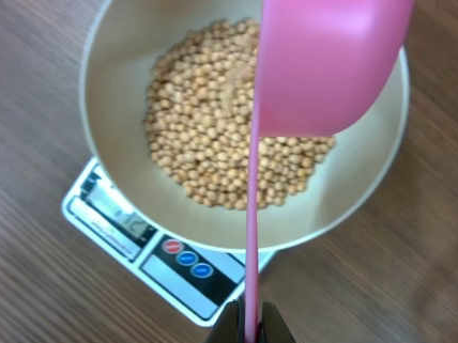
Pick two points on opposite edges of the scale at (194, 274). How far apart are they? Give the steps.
Real size: about 15.1 cm
Opposite edges: (71, 186), (234, 298)
Size in pixels = sqrt((234 - 71)^2 + (298 - 186)^2) = 198 px
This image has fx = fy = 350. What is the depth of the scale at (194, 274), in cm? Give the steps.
Depth = focal length * real size / size in pixels = 350 * 15.1 / 198 = 26.7 cm
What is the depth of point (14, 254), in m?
0.281
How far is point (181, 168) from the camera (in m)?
0.228
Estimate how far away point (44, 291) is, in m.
0.281
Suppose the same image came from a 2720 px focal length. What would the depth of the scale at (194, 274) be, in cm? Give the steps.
Depth = focal length * real size / size in pixels = 2720 * 15.1 / 198 = 207.4 cm
